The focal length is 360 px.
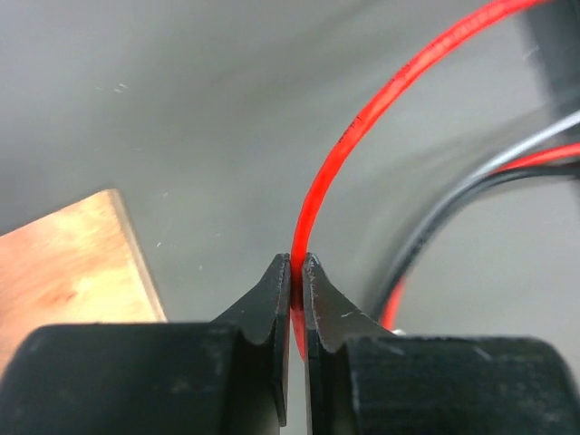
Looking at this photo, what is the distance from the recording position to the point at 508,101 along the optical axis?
0.195m

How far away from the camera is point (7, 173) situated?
0.266 metres

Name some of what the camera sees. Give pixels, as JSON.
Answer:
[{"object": "red cable", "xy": [347, 133]}]

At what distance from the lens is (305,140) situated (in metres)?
0.219

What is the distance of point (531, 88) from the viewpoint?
0.632 feet

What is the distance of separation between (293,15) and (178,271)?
0.594 ft

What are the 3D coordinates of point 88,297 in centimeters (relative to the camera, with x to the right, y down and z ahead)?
(-14.7, 5.7, 25.1)

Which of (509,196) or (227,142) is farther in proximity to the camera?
(227,142)

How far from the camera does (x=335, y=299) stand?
0.312 feet

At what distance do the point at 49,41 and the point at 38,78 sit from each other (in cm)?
2.7

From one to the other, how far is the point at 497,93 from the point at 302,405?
202mm

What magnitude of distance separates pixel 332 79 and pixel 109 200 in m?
0.168

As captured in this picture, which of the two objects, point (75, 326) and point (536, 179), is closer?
point (75, 326)

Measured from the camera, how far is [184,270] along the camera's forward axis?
0.800 feet

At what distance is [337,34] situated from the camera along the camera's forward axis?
0.210 metres

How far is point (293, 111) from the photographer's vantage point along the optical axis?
219 millimetres

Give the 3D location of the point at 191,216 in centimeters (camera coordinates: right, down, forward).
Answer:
(-7.0, -0.1, 23.9)

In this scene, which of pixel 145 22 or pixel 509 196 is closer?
pixel 509 196
